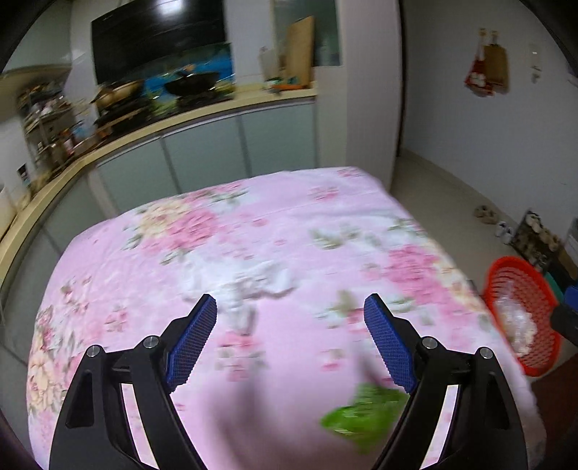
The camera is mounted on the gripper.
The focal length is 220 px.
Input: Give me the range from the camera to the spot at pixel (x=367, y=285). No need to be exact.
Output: 21 centimetres
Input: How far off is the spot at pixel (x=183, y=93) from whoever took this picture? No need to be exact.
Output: 86 centimetres
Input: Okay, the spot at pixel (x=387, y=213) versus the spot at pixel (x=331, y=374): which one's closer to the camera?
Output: The spot at pixel (x=331, y=374)
